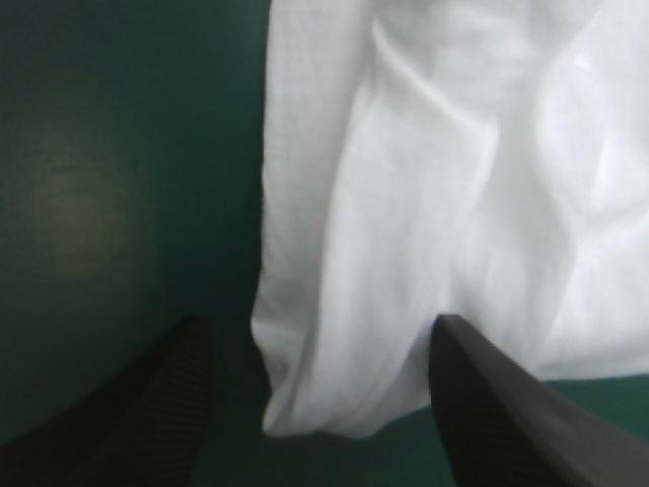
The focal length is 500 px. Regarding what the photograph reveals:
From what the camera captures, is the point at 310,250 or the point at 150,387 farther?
the point at 310,250

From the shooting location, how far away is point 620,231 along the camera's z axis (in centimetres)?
13.1

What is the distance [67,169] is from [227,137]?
0.134 feet

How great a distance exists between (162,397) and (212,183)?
0.057m

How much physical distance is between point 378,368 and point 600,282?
0.204 feet

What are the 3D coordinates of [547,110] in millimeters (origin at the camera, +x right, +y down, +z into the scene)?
(54, -26, 121)

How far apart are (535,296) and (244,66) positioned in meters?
0.092

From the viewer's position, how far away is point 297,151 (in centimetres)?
12.4

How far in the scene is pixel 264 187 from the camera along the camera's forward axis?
0.412 feet

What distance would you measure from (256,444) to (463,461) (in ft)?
0.224

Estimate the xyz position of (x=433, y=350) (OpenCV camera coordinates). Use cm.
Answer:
(2.6, 3.0, 11.5)

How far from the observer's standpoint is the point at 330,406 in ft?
0.411

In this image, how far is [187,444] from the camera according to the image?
0.330ft

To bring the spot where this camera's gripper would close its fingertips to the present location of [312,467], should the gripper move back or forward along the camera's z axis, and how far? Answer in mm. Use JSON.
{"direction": "forward", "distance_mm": 27}

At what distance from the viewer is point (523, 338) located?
0.416ft

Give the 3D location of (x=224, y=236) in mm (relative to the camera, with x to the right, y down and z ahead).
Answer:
(-25, 5, 131)

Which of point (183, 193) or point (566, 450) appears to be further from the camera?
point (183, 193)

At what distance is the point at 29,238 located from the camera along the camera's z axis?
13.0 centimetres

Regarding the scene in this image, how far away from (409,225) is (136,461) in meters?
0.075

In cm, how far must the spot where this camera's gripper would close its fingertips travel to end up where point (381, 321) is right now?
1.5

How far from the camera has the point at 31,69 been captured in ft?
0.399

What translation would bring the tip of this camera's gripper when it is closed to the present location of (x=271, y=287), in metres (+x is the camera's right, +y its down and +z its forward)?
(-0.014, -0.013, 0.011)

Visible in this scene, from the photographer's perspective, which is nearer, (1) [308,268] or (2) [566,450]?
(2) [566,450]

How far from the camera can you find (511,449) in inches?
2.96

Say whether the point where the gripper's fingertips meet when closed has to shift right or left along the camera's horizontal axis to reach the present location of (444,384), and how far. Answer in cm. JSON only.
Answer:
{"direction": "right", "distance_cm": 2.5}
